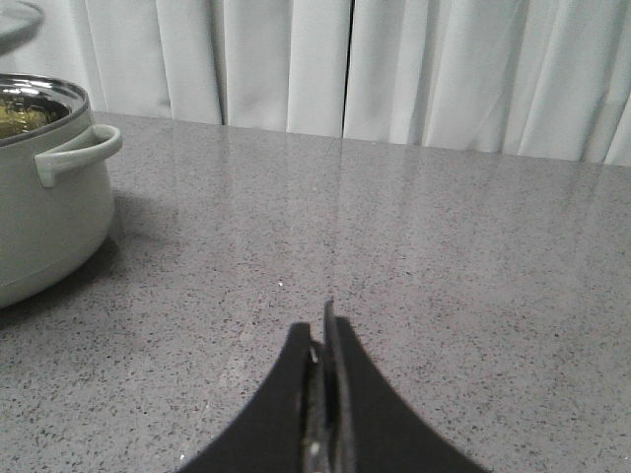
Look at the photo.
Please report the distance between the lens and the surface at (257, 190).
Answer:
The camera's distance to the surface at (257, 190) comes out to 591 millimetres.
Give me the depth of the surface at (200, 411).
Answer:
As far as I can tell, the surface at (200, 411) is 305 millimetres from the camera.
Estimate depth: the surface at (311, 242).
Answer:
The depth of the surface at (311, 242) is 489 millimetres.
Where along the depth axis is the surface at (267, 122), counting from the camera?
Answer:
The surface at (267, 122) sits 799 millimetres from the camera.
